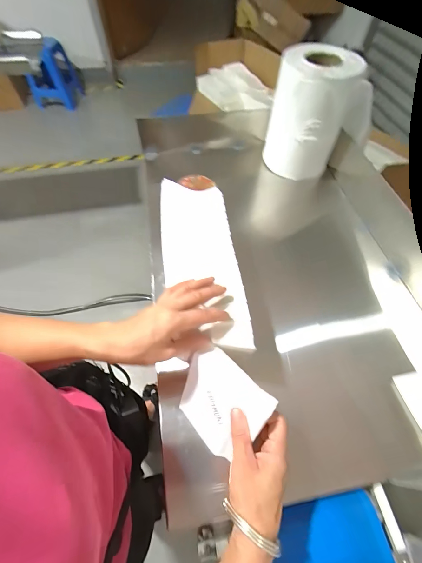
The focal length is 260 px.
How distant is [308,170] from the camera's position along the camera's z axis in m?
0.733

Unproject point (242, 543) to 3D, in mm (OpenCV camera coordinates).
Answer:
(30, 253, 252)

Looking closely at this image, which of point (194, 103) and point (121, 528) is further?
point (194, 103)

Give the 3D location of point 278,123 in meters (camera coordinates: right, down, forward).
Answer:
(0.165, -0.388, 0.641)

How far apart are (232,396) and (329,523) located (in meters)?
0.218

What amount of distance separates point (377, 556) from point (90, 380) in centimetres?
46.6

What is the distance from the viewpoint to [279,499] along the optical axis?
26.7 centimetres

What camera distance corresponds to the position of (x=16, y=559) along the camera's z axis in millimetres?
138

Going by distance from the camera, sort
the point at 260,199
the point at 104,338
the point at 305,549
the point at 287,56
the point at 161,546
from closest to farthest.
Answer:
the point at 104,338, the point at 305,549, the point at 287,56, the point at 260,199, the point at 161,546

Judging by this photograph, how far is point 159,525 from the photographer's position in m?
0.978

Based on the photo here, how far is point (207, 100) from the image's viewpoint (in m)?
2.005

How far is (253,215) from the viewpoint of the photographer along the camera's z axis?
823mm

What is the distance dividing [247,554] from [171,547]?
995mm

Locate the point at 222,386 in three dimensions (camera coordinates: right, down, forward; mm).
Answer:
(15, 134, 332)

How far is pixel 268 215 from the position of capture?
2.653 feet

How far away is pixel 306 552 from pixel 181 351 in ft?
0.971

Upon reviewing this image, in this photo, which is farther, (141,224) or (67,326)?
(141,224)

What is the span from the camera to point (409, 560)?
32.4 centimetres

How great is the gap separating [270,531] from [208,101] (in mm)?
2393

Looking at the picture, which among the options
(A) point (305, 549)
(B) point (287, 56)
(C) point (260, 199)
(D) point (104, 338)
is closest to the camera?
(D) point (104, 338)

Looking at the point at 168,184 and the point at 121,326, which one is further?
the point at 168,184

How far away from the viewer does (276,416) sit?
31.0cm

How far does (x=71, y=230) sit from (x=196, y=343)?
1.943 metres
